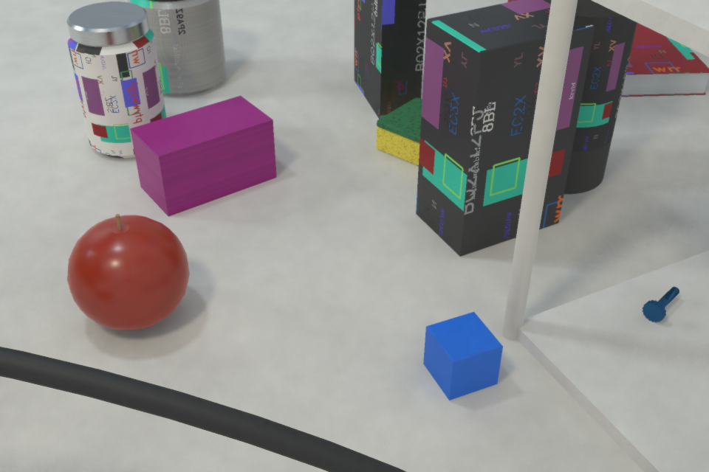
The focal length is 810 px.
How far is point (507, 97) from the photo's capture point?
0.534 m

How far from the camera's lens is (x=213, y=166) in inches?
25.23

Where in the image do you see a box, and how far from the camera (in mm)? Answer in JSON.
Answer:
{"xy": [490, 120], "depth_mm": 538}

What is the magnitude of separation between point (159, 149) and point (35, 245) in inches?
4.61

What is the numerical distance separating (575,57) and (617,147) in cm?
20.6

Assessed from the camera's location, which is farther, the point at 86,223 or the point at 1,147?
the point at 1,147

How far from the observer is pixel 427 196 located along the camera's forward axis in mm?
617

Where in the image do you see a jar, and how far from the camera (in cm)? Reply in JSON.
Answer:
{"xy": [115, 73], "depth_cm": 65.8}

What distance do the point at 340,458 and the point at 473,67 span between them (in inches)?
11.88

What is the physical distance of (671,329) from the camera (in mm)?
522

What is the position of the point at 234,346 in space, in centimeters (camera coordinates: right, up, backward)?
(-7.7, -7.1, -52.3)

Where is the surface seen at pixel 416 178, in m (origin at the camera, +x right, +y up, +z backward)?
(0.052, 0.048, -0.685)

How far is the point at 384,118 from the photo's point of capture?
710 mm

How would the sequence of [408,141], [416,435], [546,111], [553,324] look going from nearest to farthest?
[546,111]
[416,435]
[553,324]
[408,141]

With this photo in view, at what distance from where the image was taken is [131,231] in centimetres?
50.5

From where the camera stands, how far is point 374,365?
1.670 ft

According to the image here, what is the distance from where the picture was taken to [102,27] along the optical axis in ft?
2.106

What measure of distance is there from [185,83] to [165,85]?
2.1 centimetres

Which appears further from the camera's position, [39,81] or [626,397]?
[39,81]
